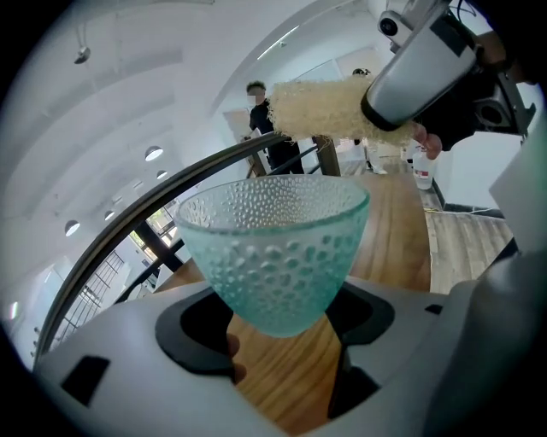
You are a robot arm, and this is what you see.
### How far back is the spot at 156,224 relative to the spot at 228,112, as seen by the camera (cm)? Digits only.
111

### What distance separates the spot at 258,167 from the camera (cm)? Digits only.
230

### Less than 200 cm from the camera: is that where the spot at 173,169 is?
No

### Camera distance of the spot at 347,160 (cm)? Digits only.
312

